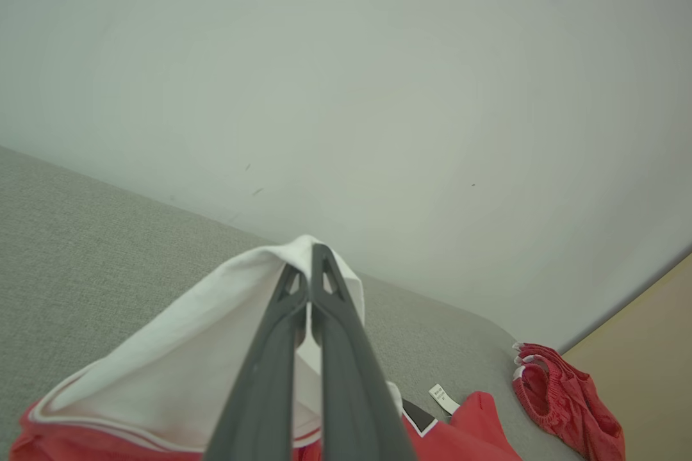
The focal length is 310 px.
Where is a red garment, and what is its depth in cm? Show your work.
Pixel: (554, 389)
Edge pixels: (550, 433), (589, 377)
Apparent span = √((589 - 550)² + (433 - 377)²) = 68 px
Actual span ≈ 8.8 cm
Depth = focal length × actual span / apparent span = 310 × 8.8 / 68 = 40.1 cm
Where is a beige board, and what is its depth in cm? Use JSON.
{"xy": [646, 354], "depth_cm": 87.8}
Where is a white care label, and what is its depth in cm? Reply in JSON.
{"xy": [446, 402], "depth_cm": 32.5}
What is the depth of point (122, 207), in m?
0.306
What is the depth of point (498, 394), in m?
0.392
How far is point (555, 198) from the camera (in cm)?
65.0
